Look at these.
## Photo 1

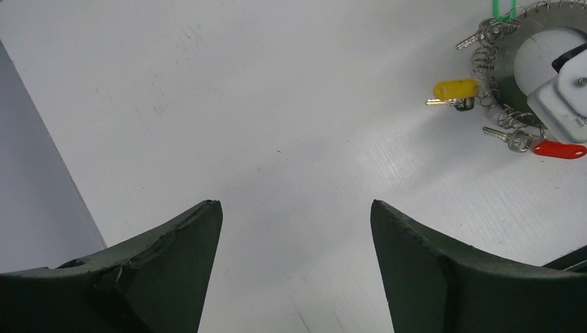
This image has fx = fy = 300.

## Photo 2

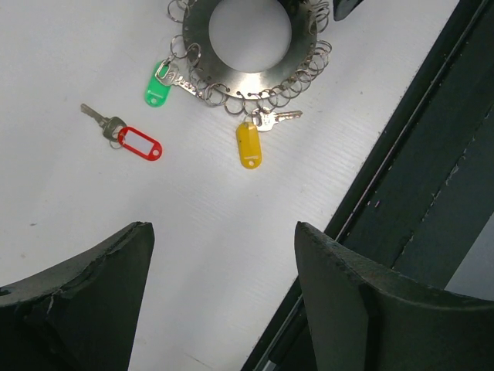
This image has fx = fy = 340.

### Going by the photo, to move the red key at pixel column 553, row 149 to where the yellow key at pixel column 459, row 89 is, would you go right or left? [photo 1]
left

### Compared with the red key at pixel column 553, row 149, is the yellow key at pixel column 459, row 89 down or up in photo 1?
up

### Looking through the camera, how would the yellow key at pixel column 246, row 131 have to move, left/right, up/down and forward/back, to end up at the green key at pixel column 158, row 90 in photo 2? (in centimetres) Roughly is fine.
left by 9, up by 4, back by 0

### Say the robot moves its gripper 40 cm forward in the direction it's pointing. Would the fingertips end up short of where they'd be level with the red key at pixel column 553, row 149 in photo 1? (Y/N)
N

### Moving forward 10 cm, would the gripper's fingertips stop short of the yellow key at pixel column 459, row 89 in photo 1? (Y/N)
Y

